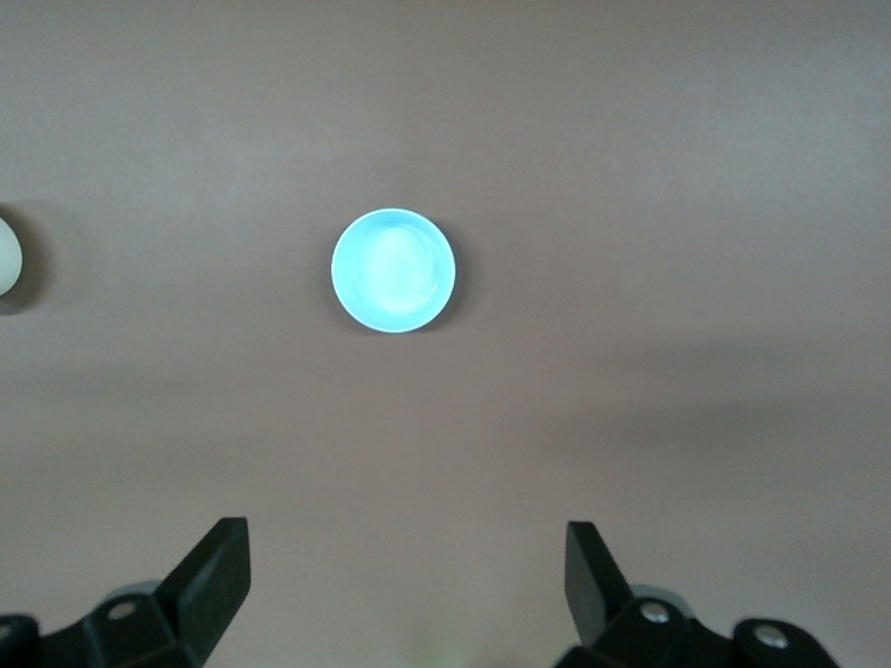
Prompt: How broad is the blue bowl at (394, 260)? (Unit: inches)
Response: Approximately 4.8 inches.

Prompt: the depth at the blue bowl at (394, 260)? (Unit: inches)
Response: Approximately 22.0 inches.

